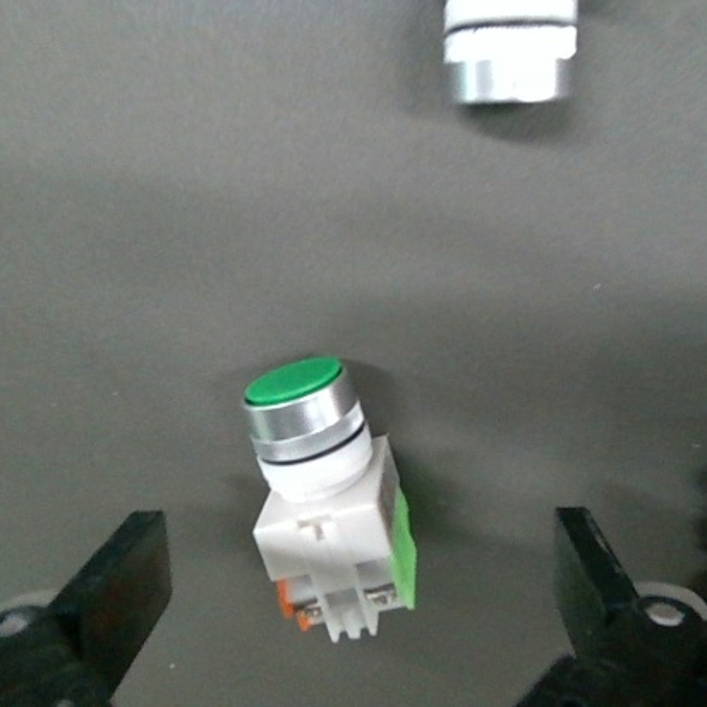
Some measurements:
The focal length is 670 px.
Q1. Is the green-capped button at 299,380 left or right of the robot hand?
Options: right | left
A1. left

